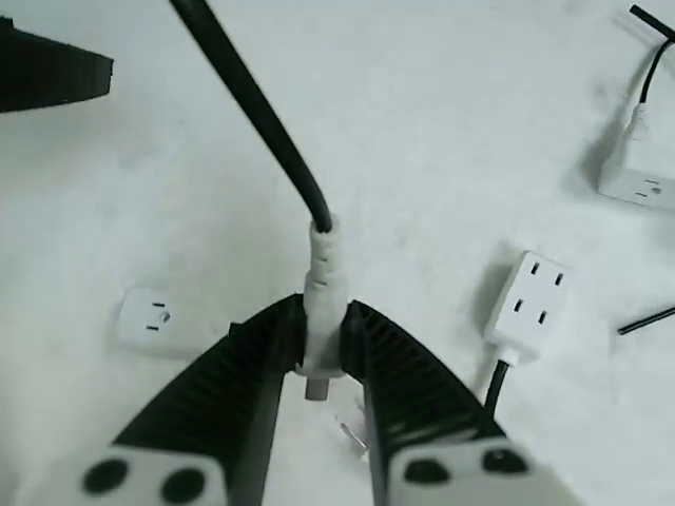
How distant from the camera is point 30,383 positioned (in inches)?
9.86

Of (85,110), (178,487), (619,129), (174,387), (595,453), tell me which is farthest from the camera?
(85,110)

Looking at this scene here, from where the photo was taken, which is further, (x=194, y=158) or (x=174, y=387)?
(x=194, y=158)

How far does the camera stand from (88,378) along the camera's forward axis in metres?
0.250

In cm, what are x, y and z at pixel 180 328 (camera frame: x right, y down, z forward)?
(-8.2, 4.5, 26.1)

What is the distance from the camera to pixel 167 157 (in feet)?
1.049

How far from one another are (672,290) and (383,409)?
232mm

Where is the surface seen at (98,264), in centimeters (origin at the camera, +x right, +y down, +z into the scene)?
(-13.7, 1.0, 28.3)

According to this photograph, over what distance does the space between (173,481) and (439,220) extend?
230mm

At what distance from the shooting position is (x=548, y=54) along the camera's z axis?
332mm

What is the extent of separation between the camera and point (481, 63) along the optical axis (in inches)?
13.08

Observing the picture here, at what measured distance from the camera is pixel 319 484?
0.223 metres

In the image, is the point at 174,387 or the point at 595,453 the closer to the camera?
the point at 174,387

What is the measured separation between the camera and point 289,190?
0.985 feet

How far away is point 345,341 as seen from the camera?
0.414 feet

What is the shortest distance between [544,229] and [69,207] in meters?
0.289

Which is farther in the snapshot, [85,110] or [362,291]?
[85,110]

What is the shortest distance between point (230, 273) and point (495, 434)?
21.1 centimetres

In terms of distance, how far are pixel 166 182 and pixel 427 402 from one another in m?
0.259

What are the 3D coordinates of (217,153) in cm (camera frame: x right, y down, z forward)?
(-7.6, -6.2, 31.9)

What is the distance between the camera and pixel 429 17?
1.173ft

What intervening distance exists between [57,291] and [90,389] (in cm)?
6.4

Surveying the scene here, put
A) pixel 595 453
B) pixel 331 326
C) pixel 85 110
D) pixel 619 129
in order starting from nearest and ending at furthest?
pixel 331 326 → pixel 595 453 → pixel 619 129 → pixel 85 110
